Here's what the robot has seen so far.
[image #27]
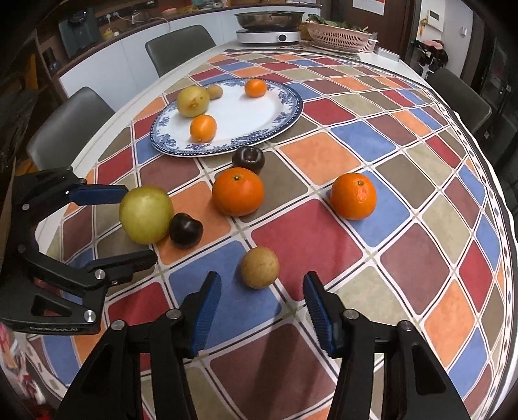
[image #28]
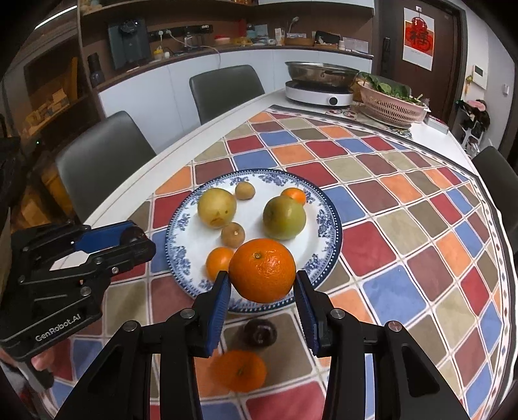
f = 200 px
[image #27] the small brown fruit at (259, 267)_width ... 2.7 cm
